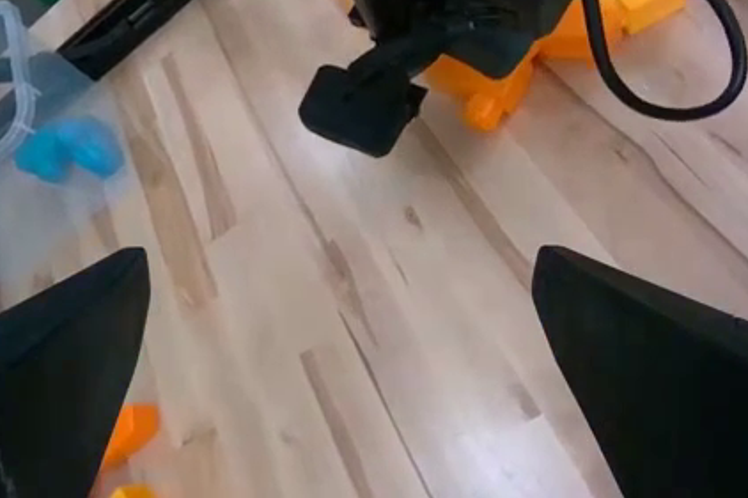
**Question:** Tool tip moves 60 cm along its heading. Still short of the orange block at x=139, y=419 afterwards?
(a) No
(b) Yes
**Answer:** a

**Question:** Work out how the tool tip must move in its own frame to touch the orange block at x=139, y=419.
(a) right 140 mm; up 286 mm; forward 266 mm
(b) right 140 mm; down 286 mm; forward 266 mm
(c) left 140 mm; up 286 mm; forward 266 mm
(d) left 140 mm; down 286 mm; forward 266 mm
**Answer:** d

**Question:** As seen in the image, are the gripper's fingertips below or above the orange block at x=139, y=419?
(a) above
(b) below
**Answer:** a

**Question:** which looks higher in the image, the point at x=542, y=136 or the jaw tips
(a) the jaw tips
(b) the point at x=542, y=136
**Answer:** b

